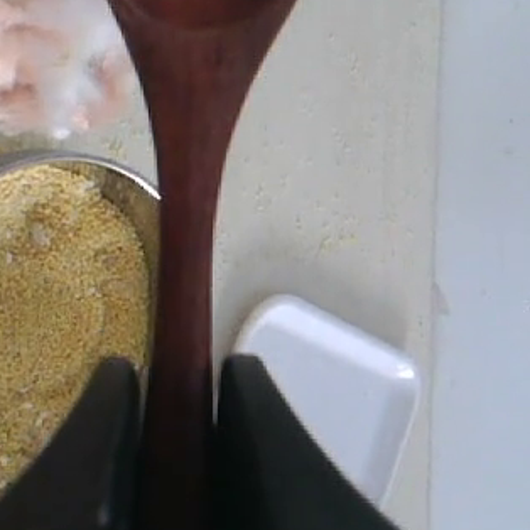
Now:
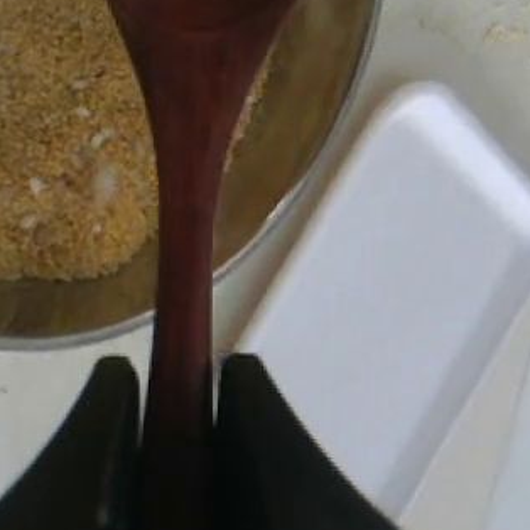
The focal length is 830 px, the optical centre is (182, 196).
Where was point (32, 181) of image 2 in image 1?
[1, 458]
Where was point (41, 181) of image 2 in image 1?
[6, 456]
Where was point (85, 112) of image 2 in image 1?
[29, 405]
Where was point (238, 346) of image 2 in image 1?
hidden
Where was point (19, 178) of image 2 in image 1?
out of view
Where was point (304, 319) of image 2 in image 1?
hidden
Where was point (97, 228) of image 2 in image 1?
hidden
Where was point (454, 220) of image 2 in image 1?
[330, 382]
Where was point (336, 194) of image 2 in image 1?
hidden
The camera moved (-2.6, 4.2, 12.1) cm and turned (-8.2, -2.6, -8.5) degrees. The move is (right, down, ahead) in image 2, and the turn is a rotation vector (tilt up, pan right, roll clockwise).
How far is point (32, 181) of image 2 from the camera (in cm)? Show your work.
Match in image 1: (1, 458)
Lens distortion: small
With the camera's turn undone = (1, 458) rotated by (8.2, 2.6, 8.5) degrees = (18, 305)
Parallax in y = 305 - 181 = 124 px
Pixels from centre = 305 - 196 = 109 px
Depth = (focal length × move down - pixels from centre × move ahead) / parallax = (830 × 4.2 - 109 × 12.1) / 124 = (3486 - 1318.9) / 124 = 2167.1 / 124 = 17.5 cm
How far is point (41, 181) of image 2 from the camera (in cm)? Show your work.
Match in image 1: (6, 456)
Lens distortion: small
With the camera's turn undone = (6, 456) rotated by (8.2, 2.6, 8.5) degrees = (23, 304)
Parallax in y = 304 - 181 = 123 px
Pixels from centre = 304 - 196 = 108 px
Depth = (focal length × move down - pixels from centre × move ahead) / parallax = (830 × 4.2 - 108 × 12.1) / 123 = (3486 - 1306.8) / 123 = 2179.2 / 123 = 17.7 cm
